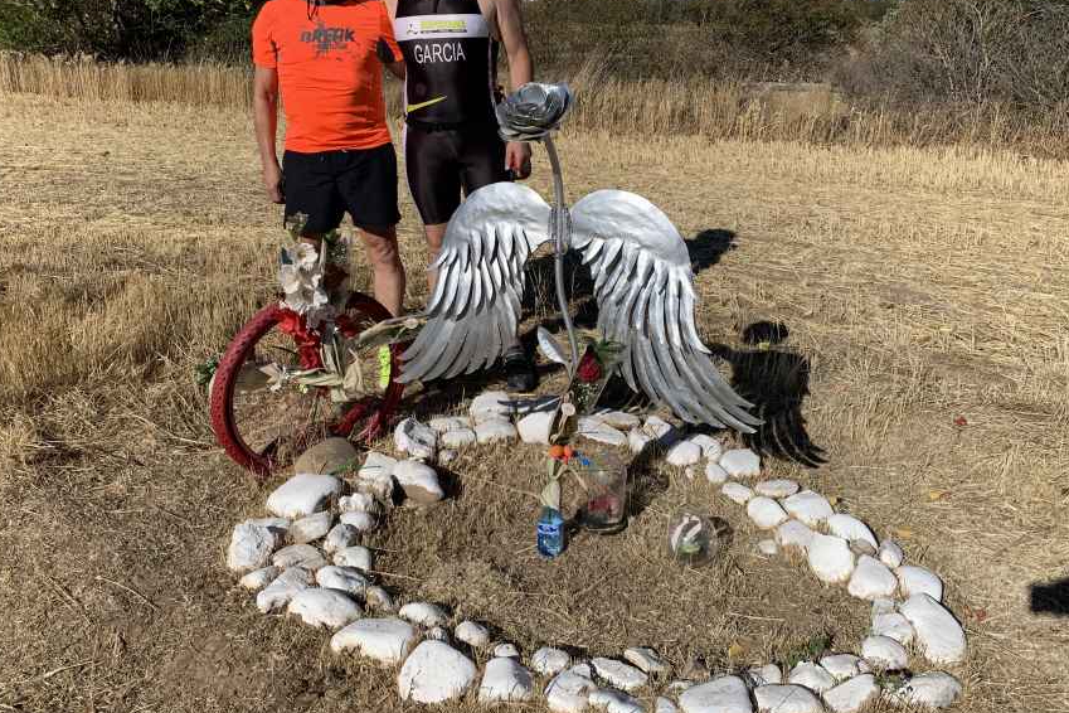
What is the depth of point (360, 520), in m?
3.102
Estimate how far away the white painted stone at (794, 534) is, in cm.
313.5
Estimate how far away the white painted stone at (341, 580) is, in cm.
280.1
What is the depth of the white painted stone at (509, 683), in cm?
240.2
